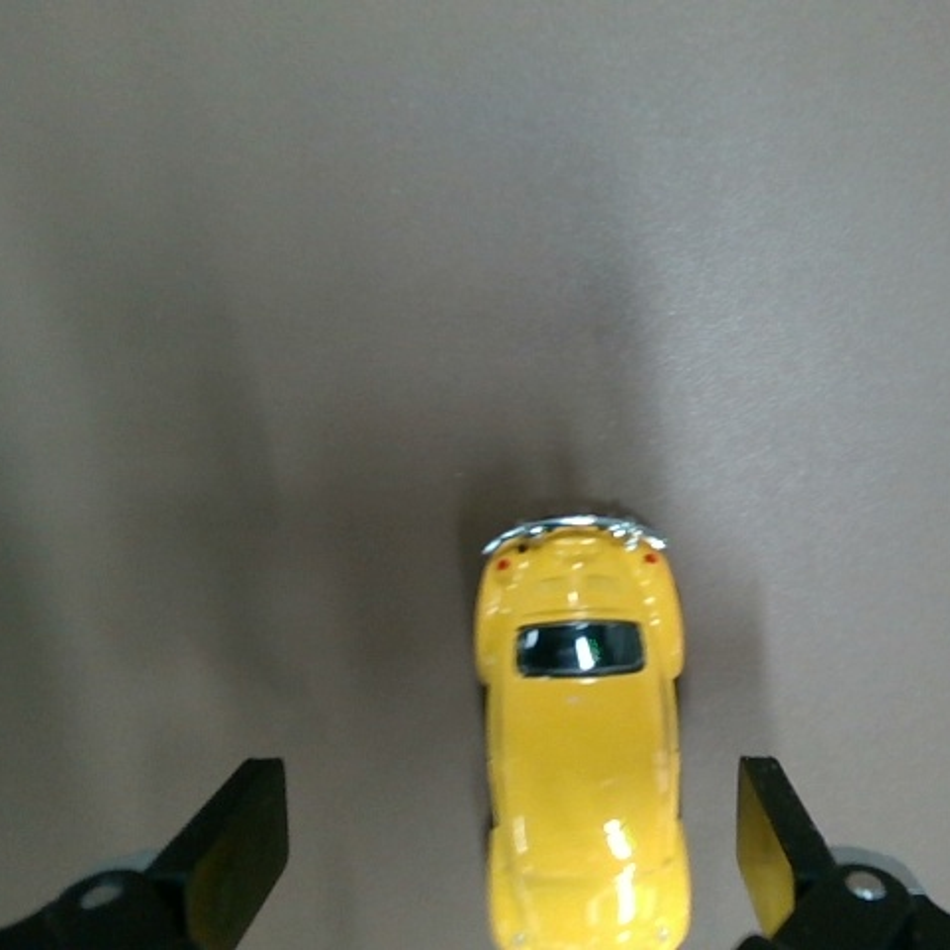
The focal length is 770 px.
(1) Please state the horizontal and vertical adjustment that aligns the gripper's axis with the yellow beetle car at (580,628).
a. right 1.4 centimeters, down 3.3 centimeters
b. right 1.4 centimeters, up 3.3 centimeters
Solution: b. right 1.4 centimeters, up 3.3 centimeters
